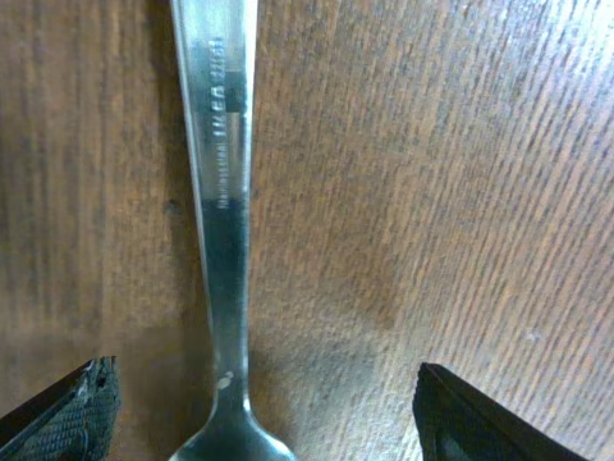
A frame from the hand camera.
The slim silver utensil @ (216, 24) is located 3.0 inches from the end effector's fingertips.
